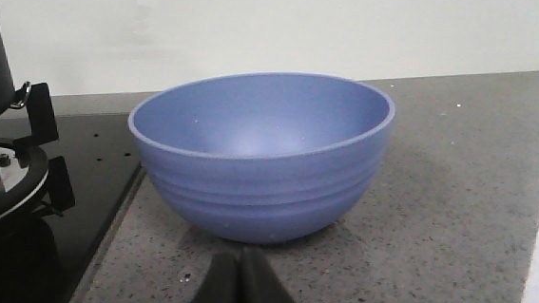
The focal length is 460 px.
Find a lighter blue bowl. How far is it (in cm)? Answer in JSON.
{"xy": [261, 158], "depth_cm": 20.1}
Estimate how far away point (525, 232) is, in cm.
26.4
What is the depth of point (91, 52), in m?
0.56
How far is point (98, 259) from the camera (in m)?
0.26
